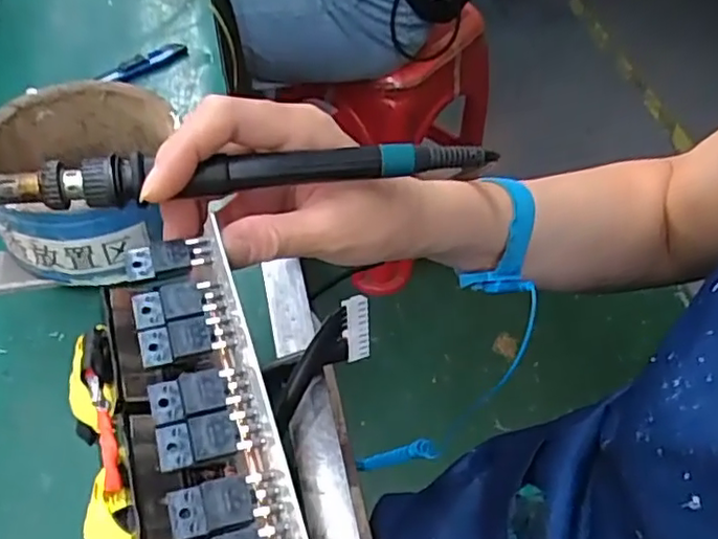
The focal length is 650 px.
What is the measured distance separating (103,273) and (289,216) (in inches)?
6.44

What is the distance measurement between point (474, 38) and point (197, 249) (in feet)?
3.452

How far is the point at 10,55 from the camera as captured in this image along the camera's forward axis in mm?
584

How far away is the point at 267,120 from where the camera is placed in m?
0.268

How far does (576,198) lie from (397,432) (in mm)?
908

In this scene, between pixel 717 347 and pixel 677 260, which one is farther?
pixel 677 260

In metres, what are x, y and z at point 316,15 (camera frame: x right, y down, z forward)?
(-0.062, -0.350, 0.941)

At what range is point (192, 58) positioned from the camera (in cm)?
54.8

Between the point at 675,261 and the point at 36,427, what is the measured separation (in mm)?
392

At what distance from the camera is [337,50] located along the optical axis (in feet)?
3.341

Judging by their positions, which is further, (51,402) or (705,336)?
(51,402)

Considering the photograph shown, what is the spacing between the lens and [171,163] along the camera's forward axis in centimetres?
24.5

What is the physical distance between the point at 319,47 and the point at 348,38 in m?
0.047

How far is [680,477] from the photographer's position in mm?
246

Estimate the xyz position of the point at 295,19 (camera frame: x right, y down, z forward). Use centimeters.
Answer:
(-9.1, -34.7, 94.5)

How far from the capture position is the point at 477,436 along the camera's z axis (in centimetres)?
125.2

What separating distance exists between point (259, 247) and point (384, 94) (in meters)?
0.896

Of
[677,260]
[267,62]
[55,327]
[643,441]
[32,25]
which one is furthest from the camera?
[267,62]

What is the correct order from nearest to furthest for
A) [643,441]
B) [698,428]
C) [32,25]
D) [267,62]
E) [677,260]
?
[698,428] → [643,441] → [677,260] → [32,25] → [267,62]

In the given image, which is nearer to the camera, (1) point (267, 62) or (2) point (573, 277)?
(2) point (573, 277)

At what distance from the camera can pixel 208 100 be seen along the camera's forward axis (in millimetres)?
253

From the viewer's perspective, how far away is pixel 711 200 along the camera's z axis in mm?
405

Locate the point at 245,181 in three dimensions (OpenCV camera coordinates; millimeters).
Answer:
(-47, -35, 269)
